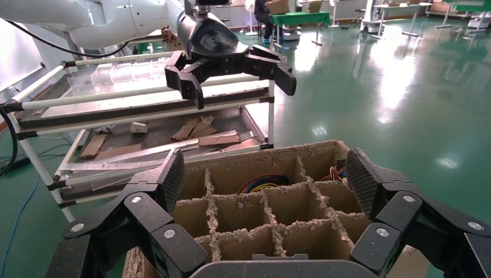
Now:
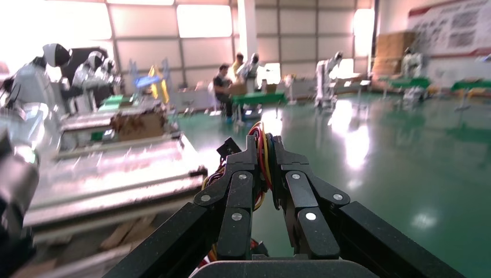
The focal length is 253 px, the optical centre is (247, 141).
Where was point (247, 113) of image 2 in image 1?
[286, 34]
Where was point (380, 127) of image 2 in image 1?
[430, 59]
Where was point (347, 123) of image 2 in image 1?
[392, 51]
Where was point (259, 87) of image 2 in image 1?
[300, 5]
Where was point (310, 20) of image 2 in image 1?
out of view
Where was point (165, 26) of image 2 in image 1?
out of view
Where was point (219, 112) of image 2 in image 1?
[256, 33]
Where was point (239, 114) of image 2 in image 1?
[277, 35]
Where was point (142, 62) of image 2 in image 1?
out of view
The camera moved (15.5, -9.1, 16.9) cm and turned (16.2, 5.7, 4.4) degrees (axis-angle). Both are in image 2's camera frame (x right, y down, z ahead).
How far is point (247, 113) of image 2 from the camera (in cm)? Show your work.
Match in image 1: (286, 34)
Lens distortion: small
Without the rotation = (286, 34) rotated by (-16.2, -5.7, -4.4) degrees = (253, 110)
Shift in x = 253 - 247 = 6 px, too small to triangulate
Depth by eye ≈ 669.9 cm
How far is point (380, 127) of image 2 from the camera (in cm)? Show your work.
Match in image 1: (430, 59)
Lens distortion: small
Without the rotation = (430, 59) rotated by (-16.2, -5.7, -4.4) degrees = (383, 125)
Shift in x = 383 - 380 = 3 px, too small to triangulate
Depth by eye ≈ 473.6 cm
